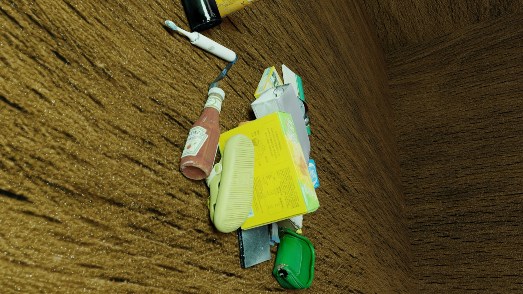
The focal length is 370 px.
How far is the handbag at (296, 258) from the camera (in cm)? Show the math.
Endpoints: (288, 228), (288, 288)
Real size ≈ 14.7 cm
Size in the image = 288 - 228 = 60 px
Distance from the camera = focal length · real size / size in the image = 370 · 14.7 / 60 = 90.7 cm
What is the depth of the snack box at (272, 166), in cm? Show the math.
Endpoints: (254, 120), (281, 220)
Real size ≈ 21.5 cm
Size in the image = √((281 - 254)² + (220 - 120)²) = 104 px
Distance from the camera = focal length · real size / size in the image = 370 · 21.5 / 104 = 76.5 cm
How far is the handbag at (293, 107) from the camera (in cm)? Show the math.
Endpoints: (251, 104), (309, 156)
Real size ≈ 20.0 cm
Size in the image = √((309 - 251)² + (156 - 104)²) = 78 px
Distance from the camera = focal length · real size / size in the image = 370 · 20.0 / 78 = 94.9 cm
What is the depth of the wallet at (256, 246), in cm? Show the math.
Endpoints: (252, 228), (256, 264)
Real size ≈ 8.1 cm
Size in the image = √((256 - 252)² + (264 - 228)²) = 36 px
Distance from the camera = focal length · real size / size in the image = 370 · 8.1 / 36 = 83.2 cm
